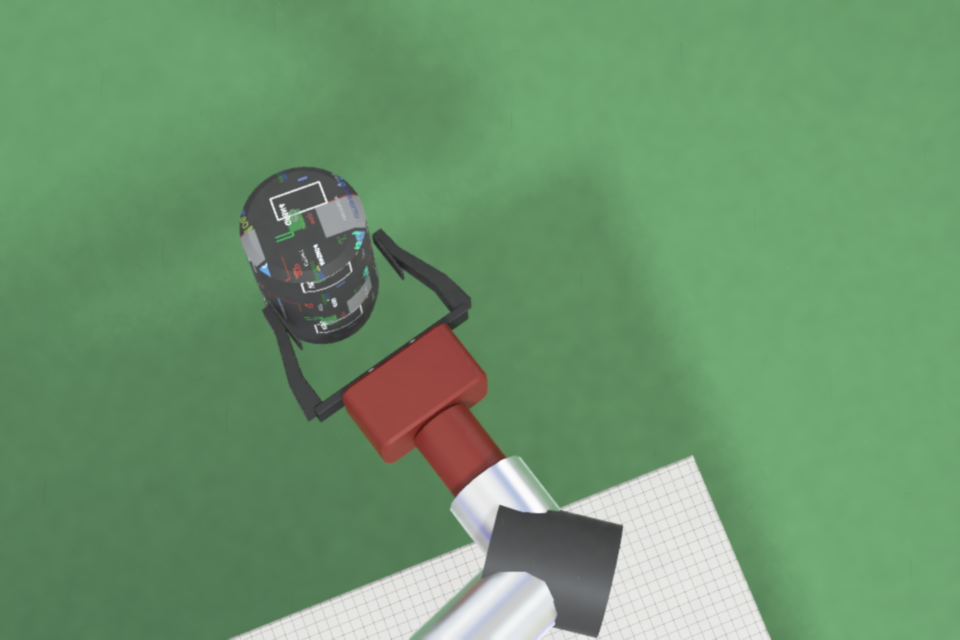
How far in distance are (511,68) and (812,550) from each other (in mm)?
661

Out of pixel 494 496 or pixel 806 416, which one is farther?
pixel 806 416

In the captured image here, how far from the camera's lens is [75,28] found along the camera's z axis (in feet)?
7.10

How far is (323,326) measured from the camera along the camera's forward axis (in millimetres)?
1267

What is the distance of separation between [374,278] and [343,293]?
0.170 feet

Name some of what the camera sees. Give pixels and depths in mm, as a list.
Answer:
- jar (311,252): 1188 mm

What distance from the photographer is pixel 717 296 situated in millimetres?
2089

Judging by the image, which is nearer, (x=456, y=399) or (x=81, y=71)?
(x=456, y=399)

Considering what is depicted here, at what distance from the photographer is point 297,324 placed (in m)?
1.27

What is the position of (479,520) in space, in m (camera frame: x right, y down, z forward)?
(0.000, 0.130, 1.173)

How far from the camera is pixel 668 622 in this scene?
1.37m

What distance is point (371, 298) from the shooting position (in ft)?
4.21

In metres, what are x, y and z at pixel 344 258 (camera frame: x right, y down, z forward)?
(-0.089, -0.040, 1.190)

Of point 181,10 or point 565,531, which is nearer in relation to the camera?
point 565,531

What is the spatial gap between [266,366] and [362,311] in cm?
81.1

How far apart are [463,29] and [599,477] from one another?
0.56 meters

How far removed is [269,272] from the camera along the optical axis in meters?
1.19

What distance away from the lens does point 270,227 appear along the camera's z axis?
1.20m
